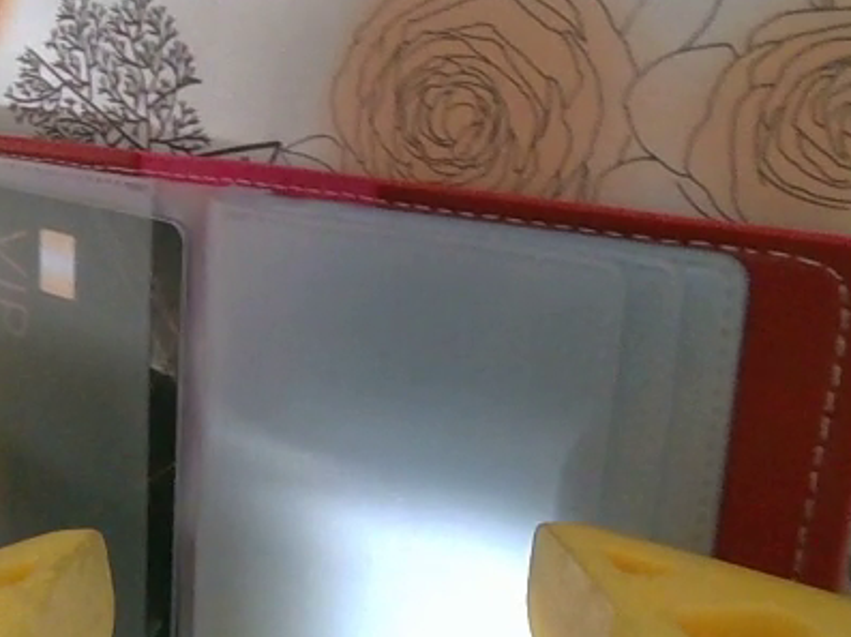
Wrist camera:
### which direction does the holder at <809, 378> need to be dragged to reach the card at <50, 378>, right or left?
Left

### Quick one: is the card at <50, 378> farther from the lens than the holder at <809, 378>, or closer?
Farther

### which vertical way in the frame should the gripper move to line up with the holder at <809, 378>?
Up

